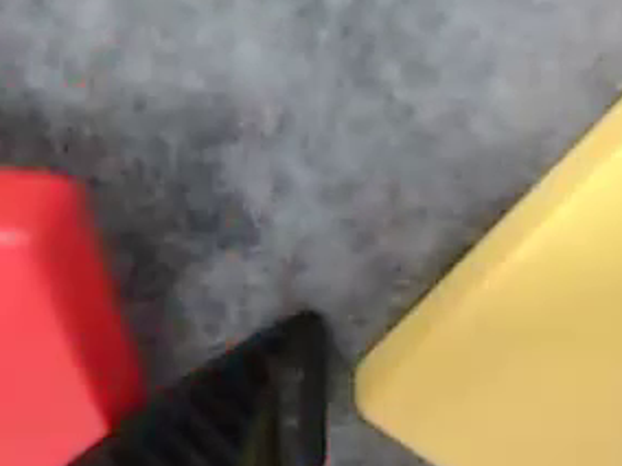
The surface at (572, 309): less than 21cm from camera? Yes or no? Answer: yes
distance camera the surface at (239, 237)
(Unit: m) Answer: around 0.114m
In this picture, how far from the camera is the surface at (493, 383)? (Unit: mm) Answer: around 113mm
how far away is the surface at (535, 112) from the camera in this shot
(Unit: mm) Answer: around 106mm
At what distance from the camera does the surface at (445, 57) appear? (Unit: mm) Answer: around 104mm
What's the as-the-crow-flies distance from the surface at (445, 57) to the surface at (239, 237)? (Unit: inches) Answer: around 1.2in
